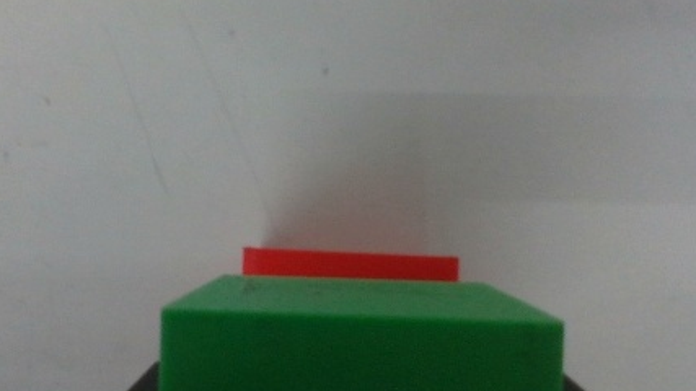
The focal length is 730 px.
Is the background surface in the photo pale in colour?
Yes, the background surface is pale grey or white.
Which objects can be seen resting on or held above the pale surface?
A green block and a red object
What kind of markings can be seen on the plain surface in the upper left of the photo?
There are faint thin scratch-like lines and a few small dark specks.
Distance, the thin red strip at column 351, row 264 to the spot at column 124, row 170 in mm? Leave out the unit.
70
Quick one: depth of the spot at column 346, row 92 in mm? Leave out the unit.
215
